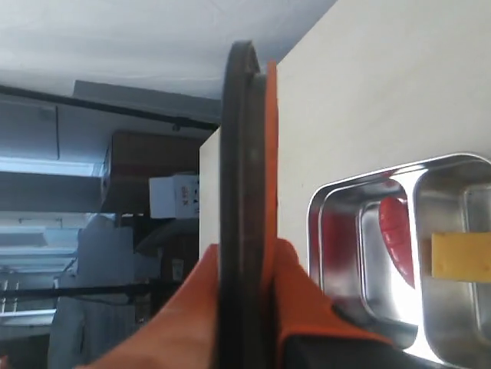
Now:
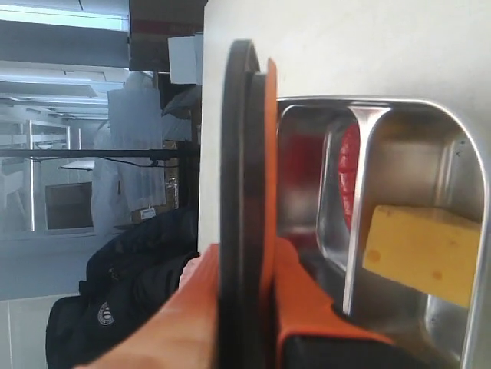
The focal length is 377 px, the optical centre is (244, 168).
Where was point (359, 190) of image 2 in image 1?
[413, 230]
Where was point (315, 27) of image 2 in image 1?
[329, 144]
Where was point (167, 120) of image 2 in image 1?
[137, 258]
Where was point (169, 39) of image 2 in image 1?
[151, 180]
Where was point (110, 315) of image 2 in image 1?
out of view
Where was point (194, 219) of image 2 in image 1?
hidden
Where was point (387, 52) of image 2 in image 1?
[397, 151]
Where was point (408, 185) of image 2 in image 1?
[443, 226]
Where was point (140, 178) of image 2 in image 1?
[108, 321]
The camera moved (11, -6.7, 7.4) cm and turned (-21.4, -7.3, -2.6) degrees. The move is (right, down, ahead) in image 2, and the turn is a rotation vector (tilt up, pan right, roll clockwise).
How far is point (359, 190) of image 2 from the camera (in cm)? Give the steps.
Same point in image 1: (413, 230)
Lens distortion: small
Corrected for the turn = (413, 230) rotated by (21.4, 7.3, 2.6) degrees = (476, 96)
Disparity in x = 476 − 359 = 117 px
Pixels from centre = 476 − 244 = 232 px
Depth = (focal length × move right − pixels from centre × move ahead) / disparity = (377 × 11 − 232 × 7.4) / 117 = (4147 − 1716.8) / 117 = 2430.2 / 117 = 20.8 cm
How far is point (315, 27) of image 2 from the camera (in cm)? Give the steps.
Same point in image 1: (329, 144)
Lens distortion: small
Corrected for the turn = (329, 144) rotated by (21.4, 7.3, 2.6) degrees = (398, -7)
Disparity in x = 398 − 315 = 83 px
Pixels from centre = 398 − 244 = 154 px
Depth = (focal length × move right − pixels from centre × move ahead) / disparity = (377 × 11 − 154 × 7.4) / 83 = (4147 − 1139.6) / 83 = 3007.4 / 83 = 36.2 cm
